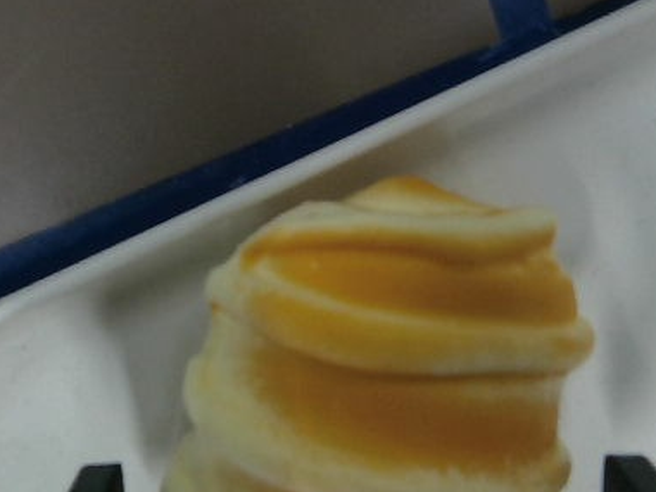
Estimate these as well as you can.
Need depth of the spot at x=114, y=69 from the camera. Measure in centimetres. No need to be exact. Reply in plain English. Roughly 14 centimetres from the viewpoint.
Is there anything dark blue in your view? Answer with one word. Yes
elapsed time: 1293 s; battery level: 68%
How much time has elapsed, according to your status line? 1293 seconds
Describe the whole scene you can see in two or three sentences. A golden-brown and cream swirled item that looks like bread or pastry sits on a white surface with a raised edge. A dark blue strip runs diagonally along that edge, with a plain grey-brown surface beyond it. Two dark tips, probably your gripper's, show at the bottom corners.
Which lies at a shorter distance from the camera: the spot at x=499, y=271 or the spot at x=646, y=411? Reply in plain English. The spot at x=499, y=271 is closer to the camera.
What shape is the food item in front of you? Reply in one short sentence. It is a rounded, swirled mound with ridges running across it.
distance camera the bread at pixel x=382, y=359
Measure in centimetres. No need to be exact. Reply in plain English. 12 centimetres.
